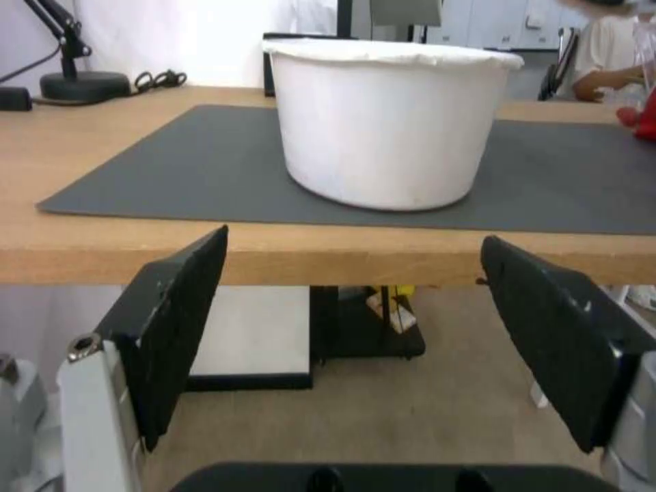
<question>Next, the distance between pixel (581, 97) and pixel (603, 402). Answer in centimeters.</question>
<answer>About 222.6 centimeters, straight-line.</answer>
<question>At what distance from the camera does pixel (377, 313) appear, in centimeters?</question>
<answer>Approximately 139.9 centimeters.</answer>
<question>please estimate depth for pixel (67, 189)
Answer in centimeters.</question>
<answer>Roughly 30.3 centimeters.</answer>
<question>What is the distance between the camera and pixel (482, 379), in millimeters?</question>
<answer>1249 millimeters or so.</answer>
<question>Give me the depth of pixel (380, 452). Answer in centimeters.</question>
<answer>Estimated at 102.3 centimeters.</answer>
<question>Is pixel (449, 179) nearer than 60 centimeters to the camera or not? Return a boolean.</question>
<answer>true</answer>
